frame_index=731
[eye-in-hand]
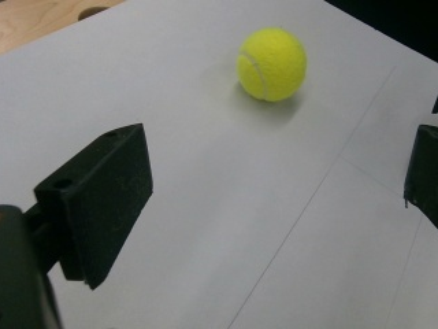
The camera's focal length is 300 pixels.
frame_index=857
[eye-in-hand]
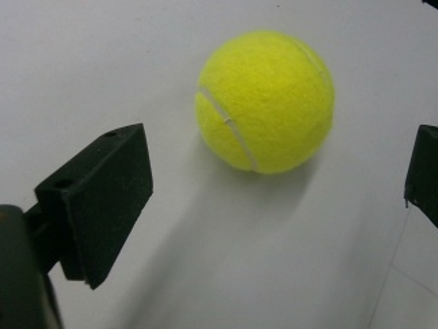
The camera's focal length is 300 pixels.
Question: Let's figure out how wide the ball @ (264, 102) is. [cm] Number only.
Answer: 5.9

